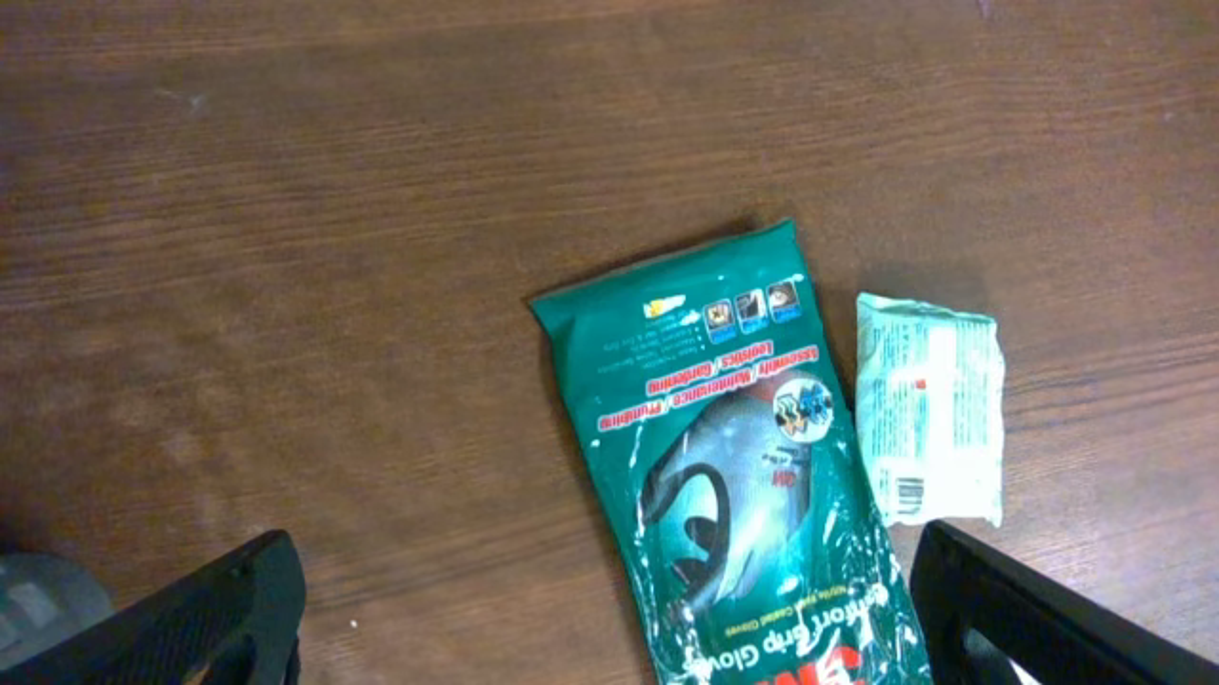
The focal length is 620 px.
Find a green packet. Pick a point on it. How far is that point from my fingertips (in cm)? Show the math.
Where the fingertips would meet: at (605, 562), depth: about 9.5 cm
Green packet: at (699, 391), depth: about 30.0 cm
Ahead = object depth - fingertip depth = 30.0 - 9.5 = 20.5 cm
Right of the fingertips: about 4.4 cm
Down from the fingertips: about -1.1 cm
Straight-line distance = sqrt(ahead^2 + right^2 + down^2) = sqrt(20.5^2 + 4.4^2 + (-1.1)^2) = 21.0 cm
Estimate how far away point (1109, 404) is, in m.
0.362
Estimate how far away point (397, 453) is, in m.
0.292
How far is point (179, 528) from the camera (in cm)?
27.4
